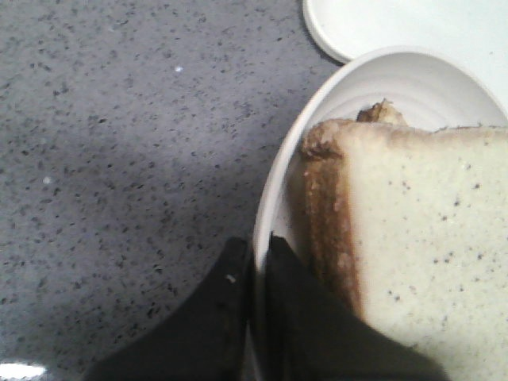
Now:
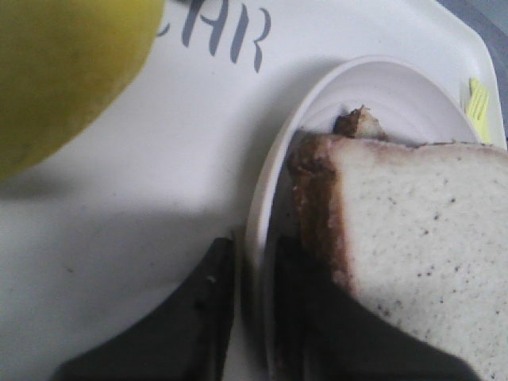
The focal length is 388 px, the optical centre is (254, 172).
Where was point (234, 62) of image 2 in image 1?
out of view
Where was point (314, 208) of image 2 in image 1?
moved
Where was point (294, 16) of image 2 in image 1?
out of view
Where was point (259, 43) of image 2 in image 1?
out of view
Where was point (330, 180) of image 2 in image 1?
moved
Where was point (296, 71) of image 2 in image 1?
out of view
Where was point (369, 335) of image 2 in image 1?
on the gripper
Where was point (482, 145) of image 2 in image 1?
out of view
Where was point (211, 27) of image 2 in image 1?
out of view
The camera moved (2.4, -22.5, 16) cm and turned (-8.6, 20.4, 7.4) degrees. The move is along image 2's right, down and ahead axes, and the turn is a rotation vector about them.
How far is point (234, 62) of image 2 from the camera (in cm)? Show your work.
Match in image 1: out of view, so can't triangulate
Estimated depth ~ 15.6 cm
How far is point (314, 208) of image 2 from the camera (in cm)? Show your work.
Match in image 1: it moved, so can't triangulate
Estimated depth ~ 12.6 cm
